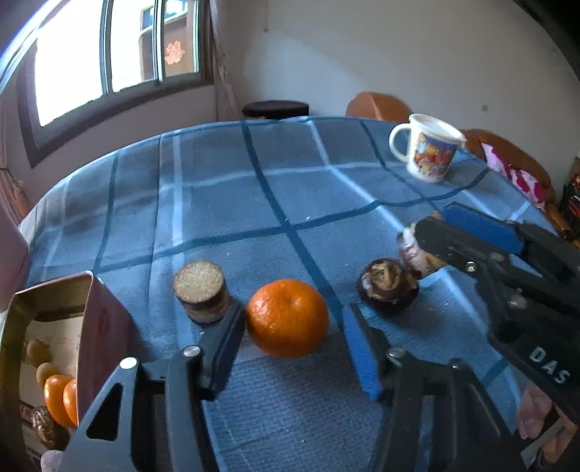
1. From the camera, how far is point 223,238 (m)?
0.19 meters.
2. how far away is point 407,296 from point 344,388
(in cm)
It comes to 7 centimeters.
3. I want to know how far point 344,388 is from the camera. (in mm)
110 millimeters or so.
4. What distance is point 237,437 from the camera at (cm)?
Somewhere near 9 centimeters.
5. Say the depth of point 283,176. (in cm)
It's about 27 centimeters away.
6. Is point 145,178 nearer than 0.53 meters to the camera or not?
Yes.
